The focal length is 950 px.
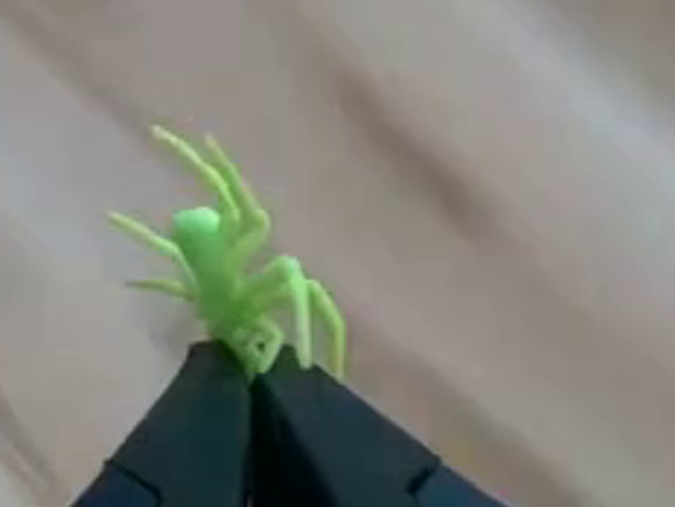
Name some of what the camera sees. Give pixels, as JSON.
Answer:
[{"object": "light green spider", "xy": [231, 269]}]

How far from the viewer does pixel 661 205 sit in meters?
0.256

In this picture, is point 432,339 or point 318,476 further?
point 432,339

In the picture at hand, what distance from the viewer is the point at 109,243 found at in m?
0.243

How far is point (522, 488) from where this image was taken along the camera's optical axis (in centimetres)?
24.2

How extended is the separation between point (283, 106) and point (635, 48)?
9.3 centimetres

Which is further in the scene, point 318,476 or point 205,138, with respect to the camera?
point 205,138

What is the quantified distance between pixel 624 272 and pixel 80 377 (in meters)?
0.139

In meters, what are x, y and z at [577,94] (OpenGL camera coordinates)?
(0.060, 0.041, -0.259)

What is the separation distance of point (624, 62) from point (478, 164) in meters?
0.047

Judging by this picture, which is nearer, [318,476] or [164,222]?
[318,476]

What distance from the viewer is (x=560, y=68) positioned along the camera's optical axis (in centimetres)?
26.0

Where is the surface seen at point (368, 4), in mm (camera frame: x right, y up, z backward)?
(7, 67, -258)

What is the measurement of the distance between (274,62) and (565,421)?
4.59 inches

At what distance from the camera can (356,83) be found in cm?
25.5

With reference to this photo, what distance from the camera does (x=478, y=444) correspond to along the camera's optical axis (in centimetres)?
24.3

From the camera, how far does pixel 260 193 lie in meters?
0.248

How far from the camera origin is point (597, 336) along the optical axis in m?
0.249
